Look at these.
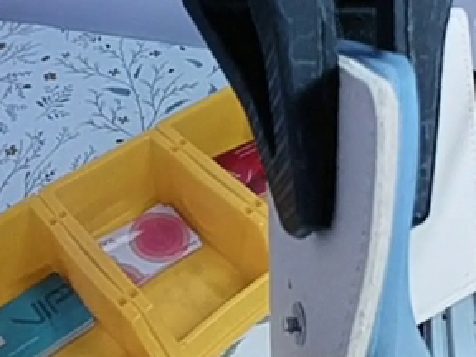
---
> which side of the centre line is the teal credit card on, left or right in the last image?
Left
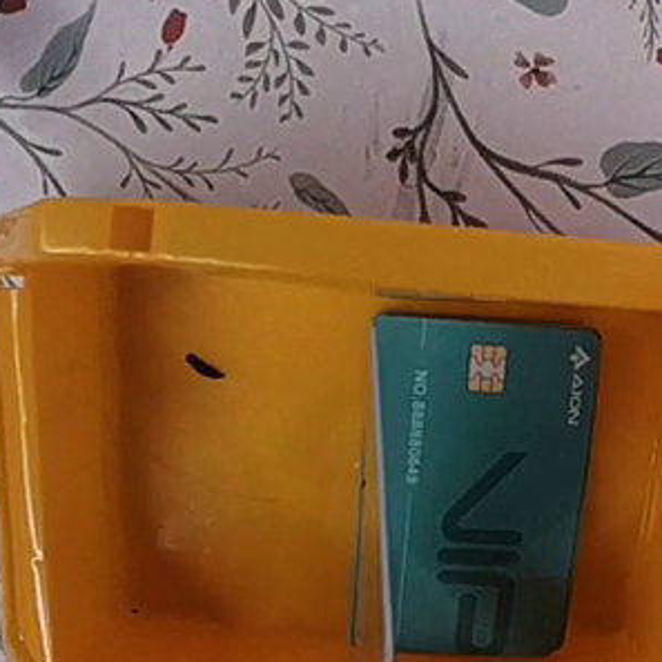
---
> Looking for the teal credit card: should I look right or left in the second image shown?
Right
